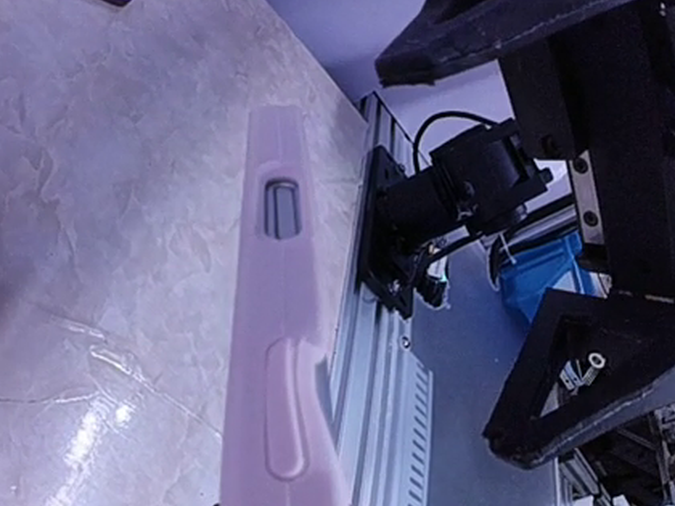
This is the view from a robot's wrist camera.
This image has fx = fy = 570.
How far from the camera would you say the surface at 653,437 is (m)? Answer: 2.888 m
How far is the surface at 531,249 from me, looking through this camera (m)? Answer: 0.792 m
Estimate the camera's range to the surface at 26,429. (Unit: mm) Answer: 183 mm
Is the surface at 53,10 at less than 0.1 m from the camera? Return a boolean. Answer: False
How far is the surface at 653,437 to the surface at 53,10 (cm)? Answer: 353.2 cm
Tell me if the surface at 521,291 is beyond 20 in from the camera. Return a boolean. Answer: True
